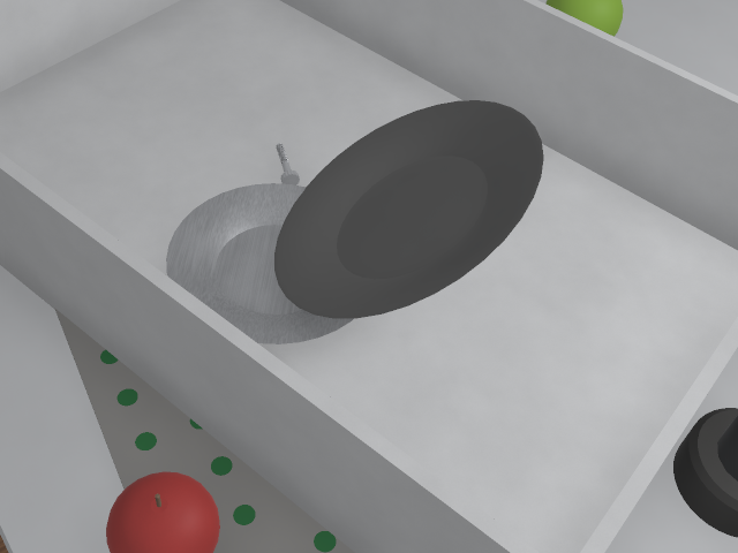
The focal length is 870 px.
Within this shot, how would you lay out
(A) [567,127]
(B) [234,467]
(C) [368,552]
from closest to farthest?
1. (C) [368,552]
2. (B) [234,467]
3. (A) [567,127]

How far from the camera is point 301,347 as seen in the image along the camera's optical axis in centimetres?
59.1

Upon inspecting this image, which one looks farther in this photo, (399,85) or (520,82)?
(399,85)

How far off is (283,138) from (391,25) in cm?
15.7

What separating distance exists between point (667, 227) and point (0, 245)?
0.503 meters

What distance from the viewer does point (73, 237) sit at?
502 mm

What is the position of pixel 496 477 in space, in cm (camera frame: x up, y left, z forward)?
(-12.5, -7.9, 54.0)

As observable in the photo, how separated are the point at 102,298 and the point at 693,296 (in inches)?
16.72

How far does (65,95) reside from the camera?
2.431 feet

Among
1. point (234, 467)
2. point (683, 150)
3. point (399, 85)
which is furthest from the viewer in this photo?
point (399, 85)

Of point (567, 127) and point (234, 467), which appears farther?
point (567, 127)

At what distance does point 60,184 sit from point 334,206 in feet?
0.701

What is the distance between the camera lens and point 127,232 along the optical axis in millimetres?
646

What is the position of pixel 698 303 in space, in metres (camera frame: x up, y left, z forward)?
(-0.020, -0.246, 0.650)

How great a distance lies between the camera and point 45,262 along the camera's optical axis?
55.5 cm

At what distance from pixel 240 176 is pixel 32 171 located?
16.0 centimetres

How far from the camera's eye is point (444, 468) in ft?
1.775

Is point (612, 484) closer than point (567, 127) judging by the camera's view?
Yes

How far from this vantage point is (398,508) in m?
0.432

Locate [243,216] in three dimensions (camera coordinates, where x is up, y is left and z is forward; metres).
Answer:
(0.045, 0.094, 0.654)

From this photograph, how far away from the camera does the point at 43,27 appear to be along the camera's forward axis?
2.412ft

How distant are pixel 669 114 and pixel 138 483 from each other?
465 millimetres

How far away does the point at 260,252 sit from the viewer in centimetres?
63.9
